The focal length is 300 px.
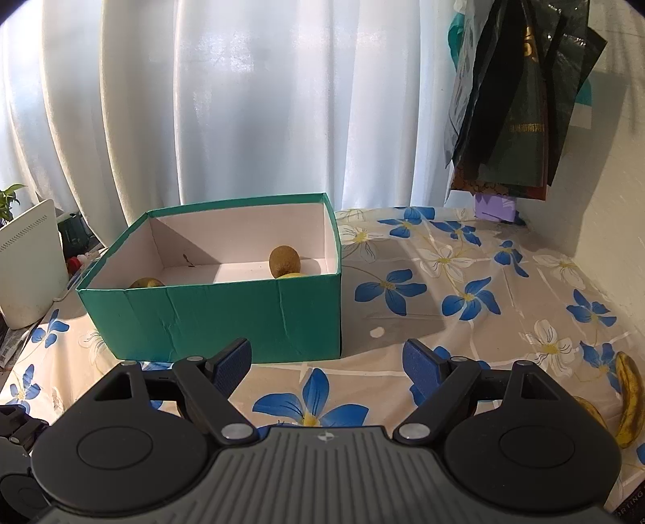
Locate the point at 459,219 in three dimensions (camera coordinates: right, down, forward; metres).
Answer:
(0.281, -0.109, 0.584)

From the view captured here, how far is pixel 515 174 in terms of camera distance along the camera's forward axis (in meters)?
0.34

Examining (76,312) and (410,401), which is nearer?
(410,401)

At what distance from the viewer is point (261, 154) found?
54.8cm

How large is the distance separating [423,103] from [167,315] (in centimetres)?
56.5

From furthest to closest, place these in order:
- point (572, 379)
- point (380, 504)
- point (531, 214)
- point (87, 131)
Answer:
point (531, 214) → point (87, 131) → point (572, 379) → point (380, 504)

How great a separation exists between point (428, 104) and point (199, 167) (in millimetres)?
467

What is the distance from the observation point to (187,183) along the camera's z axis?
1.746ft

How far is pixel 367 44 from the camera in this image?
1.440 ft

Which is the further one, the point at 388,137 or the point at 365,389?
the point at 388,137

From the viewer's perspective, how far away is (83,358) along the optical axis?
290 millimetres

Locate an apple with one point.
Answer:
[146,282]

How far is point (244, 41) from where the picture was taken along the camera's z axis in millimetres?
408

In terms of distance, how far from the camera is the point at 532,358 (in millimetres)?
283

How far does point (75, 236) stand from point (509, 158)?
2.798 feet

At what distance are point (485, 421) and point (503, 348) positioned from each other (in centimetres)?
30.8

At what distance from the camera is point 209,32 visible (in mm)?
377

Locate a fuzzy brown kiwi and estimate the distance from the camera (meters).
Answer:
(284, 260), 0.406 meters

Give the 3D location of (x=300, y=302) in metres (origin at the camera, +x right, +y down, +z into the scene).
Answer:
(-0.022, 0.027, 0.261)
